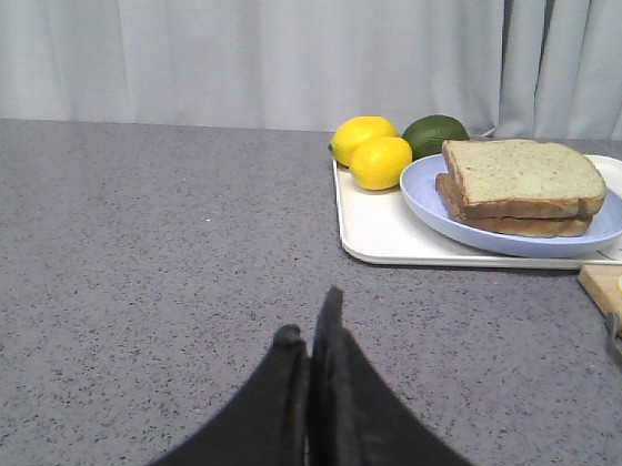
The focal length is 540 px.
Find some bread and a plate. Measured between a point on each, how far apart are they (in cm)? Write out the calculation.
Bread: at (520, 178), depth ≈ 53.0 cm
Plate: at (611, 222), depth ≈ 54.1 cm
Offset in the image plane ≈ 10.2 cm
Depth offset = 54.1 - 53.0 = 1.1 cm
Total distance = sqrt(offset in the image plane^2 + depth offset^2) = sqrt(10.2^2 + 1.1^2) = 10.3 cm
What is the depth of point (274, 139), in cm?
76.3
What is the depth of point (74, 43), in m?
0.722
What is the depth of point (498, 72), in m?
0.753
